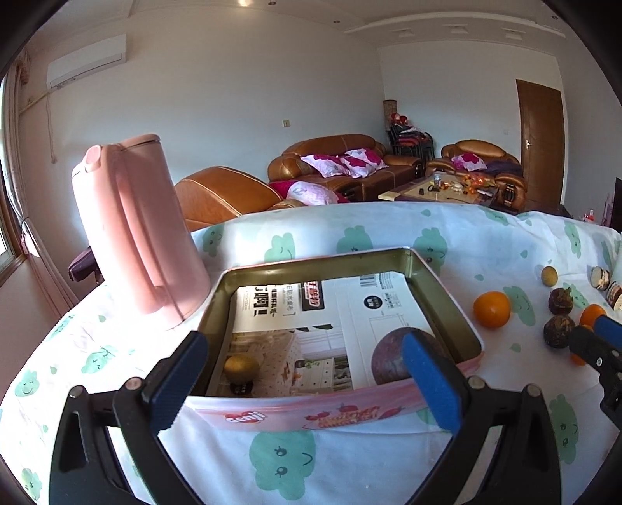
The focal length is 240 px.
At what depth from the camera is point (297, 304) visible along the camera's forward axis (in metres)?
0.246

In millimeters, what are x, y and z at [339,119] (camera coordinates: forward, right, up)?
(3010, 522, 2158)

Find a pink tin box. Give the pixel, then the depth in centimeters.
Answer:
(446, 307), 16.5 centimeters

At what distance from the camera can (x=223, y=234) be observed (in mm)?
341

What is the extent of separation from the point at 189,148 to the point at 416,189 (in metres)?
2.087

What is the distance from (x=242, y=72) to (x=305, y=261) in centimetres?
279.6

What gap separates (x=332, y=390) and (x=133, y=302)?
181 millimetres

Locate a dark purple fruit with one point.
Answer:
(393,359)

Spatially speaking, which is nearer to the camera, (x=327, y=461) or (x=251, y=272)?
(x=327, y=461)

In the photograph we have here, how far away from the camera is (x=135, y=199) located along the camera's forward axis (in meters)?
0.183

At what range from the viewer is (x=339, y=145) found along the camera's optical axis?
9.145ft

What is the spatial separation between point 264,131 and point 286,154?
38.1 cm

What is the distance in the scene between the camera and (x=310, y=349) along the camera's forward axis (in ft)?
0.644

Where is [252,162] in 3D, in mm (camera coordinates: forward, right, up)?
(2418, -565, 1139)

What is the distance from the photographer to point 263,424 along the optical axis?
128mm

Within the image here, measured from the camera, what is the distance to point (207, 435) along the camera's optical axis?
13.3cm

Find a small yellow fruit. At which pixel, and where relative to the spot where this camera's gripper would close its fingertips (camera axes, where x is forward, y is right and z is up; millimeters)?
[241, 368], offset (33, -47, -43)

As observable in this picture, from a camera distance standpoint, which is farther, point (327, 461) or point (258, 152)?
point (258, 152)

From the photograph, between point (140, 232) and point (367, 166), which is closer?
point (140, 232)

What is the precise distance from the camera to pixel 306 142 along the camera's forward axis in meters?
2.539

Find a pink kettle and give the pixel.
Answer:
[136, 233]
